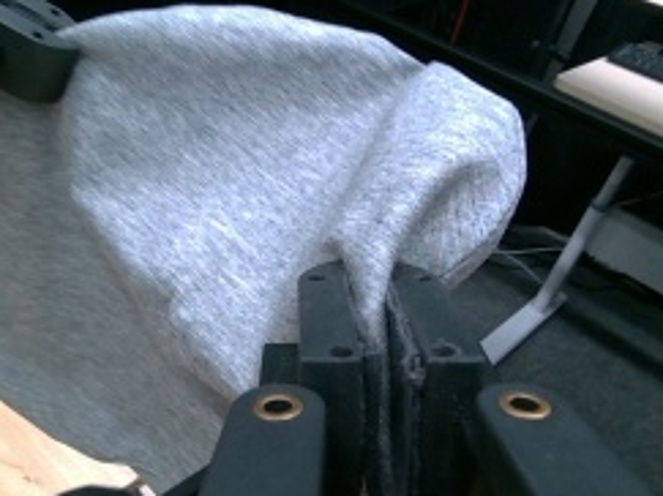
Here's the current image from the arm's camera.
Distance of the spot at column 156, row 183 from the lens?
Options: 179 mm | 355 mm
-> 179 mm
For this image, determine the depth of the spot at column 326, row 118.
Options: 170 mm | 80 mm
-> 170 mm
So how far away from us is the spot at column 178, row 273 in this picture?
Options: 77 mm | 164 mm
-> 164 mm
